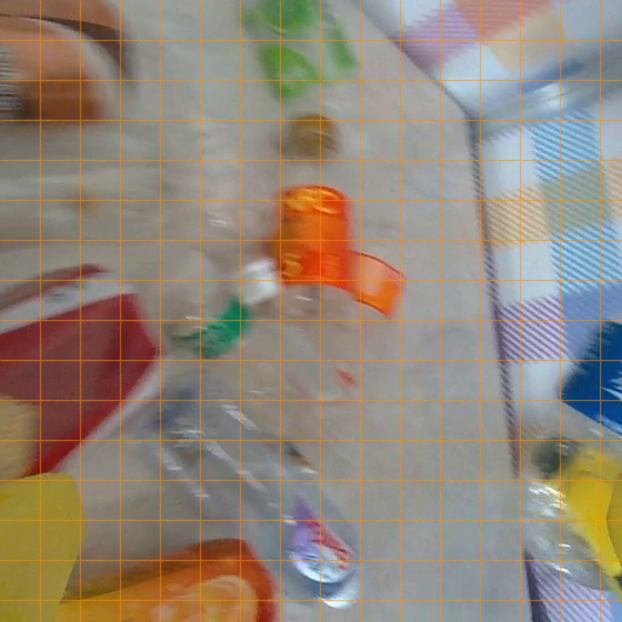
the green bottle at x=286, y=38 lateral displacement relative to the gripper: left by 4.1 centimeters
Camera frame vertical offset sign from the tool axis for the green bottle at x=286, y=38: up
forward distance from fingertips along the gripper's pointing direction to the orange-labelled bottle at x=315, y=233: 26.9 centimeters
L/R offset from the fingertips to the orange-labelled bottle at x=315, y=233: left by 1.7 centimeters
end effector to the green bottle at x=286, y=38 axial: 38.3 centimeters
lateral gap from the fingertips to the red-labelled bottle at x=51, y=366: left by 10.4 centimeters
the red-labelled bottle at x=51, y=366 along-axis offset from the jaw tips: 9.0 centimeters
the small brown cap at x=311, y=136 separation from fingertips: 34.9 centimeters
